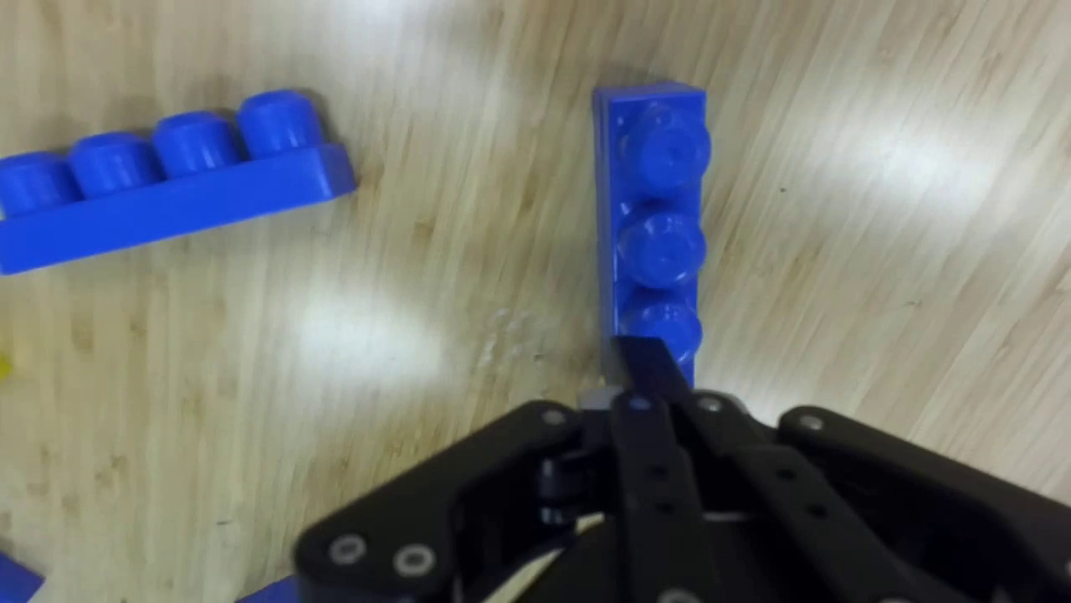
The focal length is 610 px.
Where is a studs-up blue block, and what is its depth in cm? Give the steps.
Pixel: (135, 191)
Edge pixels: (155, 130), (179, 235)
Apparent span = √((179 - 155)² + (235 - 130)²) = 108 px
True span ≈ 3.6 cm
Depth = focal length × true span / apparent span = 610 × 3.6 / 108 = 20.3 cm
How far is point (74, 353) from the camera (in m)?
0.27
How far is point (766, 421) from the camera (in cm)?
29.3
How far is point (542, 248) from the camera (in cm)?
25.4
